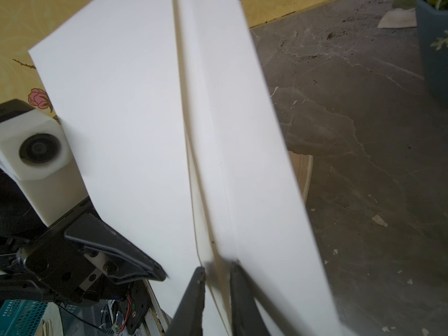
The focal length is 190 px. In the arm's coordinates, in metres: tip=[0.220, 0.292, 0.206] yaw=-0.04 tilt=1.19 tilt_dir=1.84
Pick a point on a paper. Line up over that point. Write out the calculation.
Paper: pixel (128, 131)
Where the gripper would land: (220, 278)
Offset right in the picture ~ -0.006 m
Offset up in the picture ~ 0.052 m
Picture right, in the arm's axes = (cos(yaw), sin(yaw)) = (cos(-0.04), sin(-0.04)) = (0.999, -0.040)
Picture up, in the arm's axes = (-sin(yaw), cos(yaw)) = (0.040, 0.999)
Move = offset right * picture right + offset up * picture up = -0.006 * (0.999, -0.040) + 0.052 * (0.040, 0.999) = (-0.004, 0.052) m
Goal = tip + move = (0.220, 0.292) + (-0.004, 0.052) = (0.216, 0.344) m
Distance to move = sqrt((-0.004)**2 + 0.052**2) = 0.052 m
Lined up to begin with (within 0.02 m)? 0.052 >= 0.02, so no
